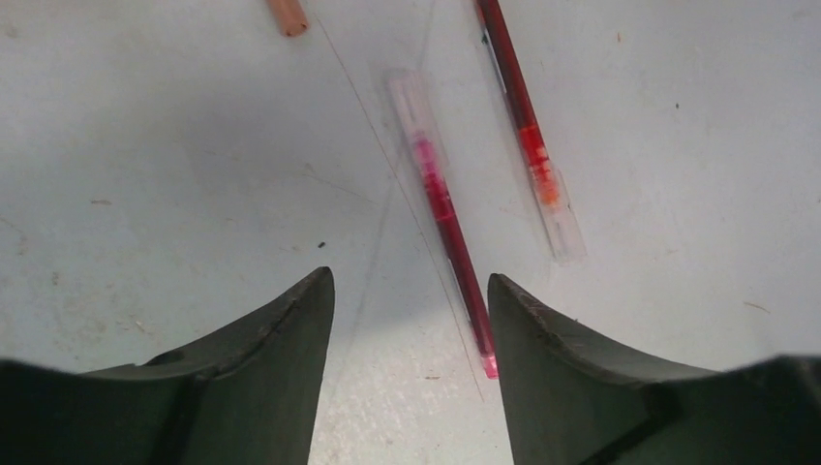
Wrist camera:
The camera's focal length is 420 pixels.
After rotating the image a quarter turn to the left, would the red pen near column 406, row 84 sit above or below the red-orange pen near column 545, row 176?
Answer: Below
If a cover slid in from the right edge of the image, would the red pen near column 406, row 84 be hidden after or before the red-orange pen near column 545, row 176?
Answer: After
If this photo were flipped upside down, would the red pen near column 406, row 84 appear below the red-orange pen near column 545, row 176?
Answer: Yes
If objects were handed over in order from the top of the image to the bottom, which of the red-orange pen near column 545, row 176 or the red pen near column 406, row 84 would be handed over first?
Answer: The red pen
